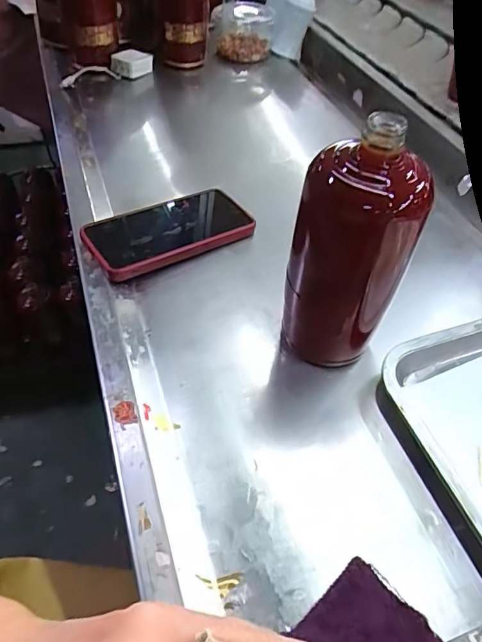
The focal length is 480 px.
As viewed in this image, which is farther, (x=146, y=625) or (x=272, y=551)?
(x=272, y=551)

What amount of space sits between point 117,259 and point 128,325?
7.5 cm

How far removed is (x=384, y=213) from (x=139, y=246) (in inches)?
10.02

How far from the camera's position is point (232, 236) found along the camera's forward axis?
1.638 feet

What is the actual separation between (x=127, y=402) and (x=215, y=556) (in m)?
0.127

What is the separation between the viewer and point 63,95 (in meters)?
0.741

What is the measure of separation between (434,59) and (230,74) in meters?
0.371

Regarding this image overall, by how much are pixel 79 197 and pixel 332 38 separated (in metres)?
0.533

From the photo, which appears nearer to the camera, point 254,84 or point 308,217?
point 308,217

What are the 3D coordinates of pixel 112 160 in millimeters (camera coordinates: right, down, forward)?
(-236, -295, 888)

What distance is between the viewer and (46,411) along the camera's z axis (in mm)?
1146

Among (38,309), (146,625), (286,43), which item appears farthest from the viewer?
(38,309)

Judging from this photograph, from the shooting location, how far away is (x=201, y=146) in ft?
3.223

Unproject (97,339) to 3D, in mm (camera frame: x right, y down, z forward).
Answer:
(-120, 15, 406)

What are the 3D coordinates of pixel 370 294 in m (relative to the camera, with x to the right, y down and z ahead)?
(0.095, -0.020, 0.356)

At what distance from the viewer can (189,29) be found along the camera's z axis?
0.806 metres

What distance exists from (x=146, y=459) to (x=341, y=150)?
246 mm

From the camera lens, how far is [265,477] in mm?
333

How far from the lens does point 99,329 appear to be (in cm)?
41.2

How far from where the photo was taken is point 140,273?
0.457 meters

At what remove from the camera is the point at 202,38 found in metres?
0.843

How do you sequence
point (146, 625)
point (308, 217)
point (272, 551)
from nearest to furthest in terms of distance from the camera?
point (146, 625), point (272, 551), point (308, 217)

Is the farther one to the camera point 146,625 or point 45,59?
point 45,59
